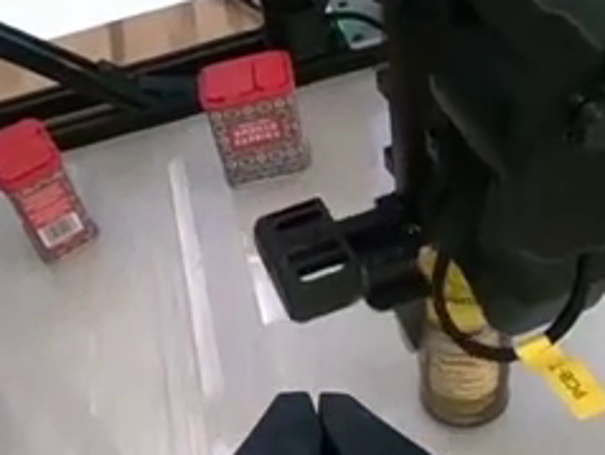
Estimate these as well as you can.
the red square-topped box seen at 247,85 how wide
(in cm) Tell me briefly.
I'd put it at 6.1 centimetres.

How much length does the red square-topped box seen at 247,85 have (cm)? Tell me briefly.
8.6 centimetres, roughly.

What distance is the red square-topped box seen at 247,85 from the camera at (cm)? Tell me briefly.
Its depth is about 57.3 centimetres.

